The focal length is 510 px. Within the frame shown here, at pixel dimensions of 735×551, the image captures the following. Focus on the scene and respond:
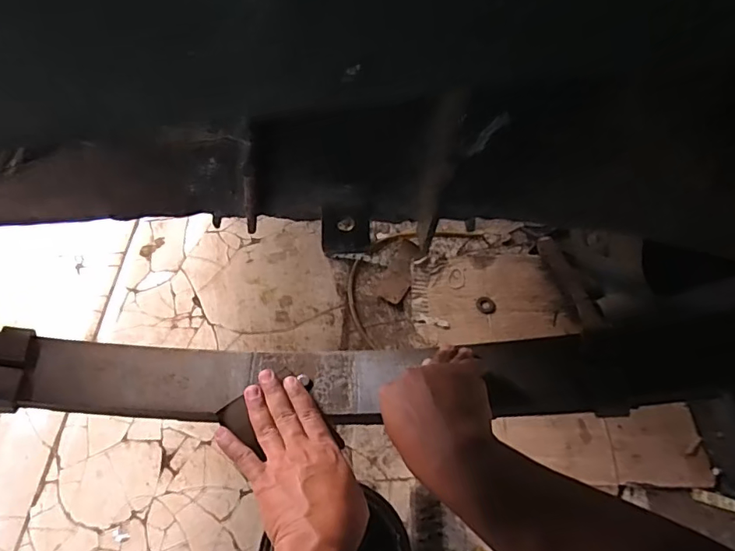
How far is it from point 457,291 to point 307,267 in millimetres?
246

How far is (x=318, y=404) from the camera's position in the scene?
1.582ft

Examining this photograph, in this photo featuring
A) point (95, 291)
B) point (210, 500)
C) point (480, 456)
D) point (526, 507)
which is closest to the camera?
point (526, 507)

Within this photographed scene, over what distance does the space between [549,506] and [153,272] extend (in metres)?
0.75

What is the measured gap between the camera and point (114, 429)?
2.394 ft

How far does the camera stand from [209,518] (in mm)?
666

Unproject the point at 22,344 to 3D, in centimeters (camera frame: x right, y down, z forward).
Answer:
(-31.8, 6.5, 45.0)

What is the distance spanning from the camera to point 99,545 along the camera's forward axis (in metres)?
0.66

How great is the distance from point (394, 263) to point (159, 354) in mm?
437

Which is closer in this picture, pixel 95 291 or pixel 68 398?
pixel 68 398

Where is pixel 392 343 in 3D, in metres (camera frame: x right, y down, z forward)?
(0.035, 0.105, 0.784)

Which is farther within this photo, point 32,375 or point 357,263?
point 357,263

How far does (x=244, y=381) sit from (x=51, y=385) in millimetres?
174

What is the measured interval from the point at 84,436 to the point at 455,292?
0.59 m

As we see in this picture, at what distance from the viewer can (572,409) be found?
0.46 metres

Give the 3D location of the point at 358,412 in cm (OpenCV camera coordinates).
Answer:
(-1.0, 12.8, 47.9)

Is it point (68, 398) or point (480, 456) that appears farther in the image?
point (68, 398)

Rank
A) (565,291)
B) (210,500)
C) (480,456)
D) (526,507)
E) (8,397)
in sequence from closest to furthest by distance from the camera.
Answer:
(526,507) → (480,456) → (8,397) → (210,500) → (565,291)

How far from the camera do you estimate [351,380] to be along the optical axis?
19.45 inches

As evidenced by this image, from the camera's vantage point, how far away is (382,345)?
2.572 feet

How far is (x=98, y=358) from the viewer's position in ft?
1.53

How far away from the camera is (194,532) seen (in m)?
0.66

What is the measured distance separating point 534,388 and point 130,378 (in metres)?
0.37
